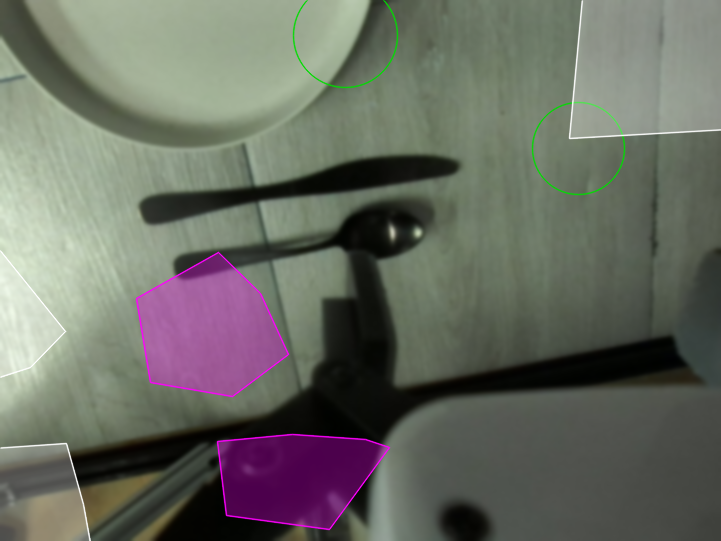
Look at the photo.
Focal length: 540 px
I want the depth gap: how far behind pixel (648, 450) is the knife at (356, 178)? 33.1 centimetres
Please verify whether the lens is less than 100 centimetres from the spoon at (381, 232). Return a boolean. true
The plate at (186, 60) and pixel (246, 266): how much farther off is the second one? 6.2 centimetres
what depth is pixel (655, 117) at 42.4 centimetres
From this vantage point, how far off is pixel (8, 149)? 36.8 centimetres
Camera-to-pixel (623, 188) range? 44.2 centimetres
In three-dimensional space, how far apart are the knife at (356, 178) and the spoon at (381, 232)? 4.6 centimetres
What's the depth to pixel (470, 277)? 45.3 centimetres
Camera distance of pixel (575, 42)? 39.6 centimetres
